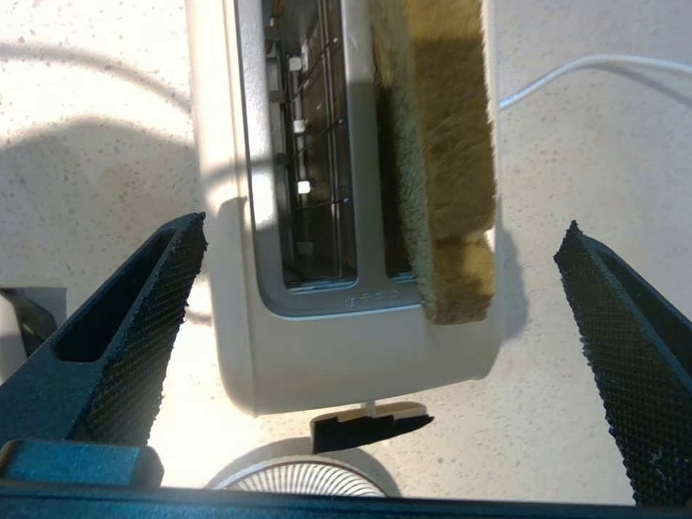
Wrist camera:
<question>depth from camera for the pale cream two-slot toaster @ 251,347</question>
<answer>Around 17.5 cm</answer>
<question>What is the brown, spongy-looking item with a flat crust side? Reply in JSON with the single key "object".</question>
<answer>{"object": "slice of bread"}</answer>
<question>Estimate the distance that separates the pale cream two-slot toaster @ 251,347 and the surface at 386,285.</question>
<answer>Around 5.9 cm</answer>
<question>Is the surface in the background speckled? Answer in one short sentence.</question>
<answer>Yes, the surface is speckled.</answer>
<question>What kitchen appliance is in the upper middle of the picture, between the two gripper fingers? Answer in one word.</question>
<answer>Toaster</answer>
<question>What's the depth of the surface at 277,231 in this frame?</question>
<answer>Around 18.0 cm</answer>
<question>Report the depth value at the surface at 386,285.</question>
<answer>Around 19.2 cm</answer>
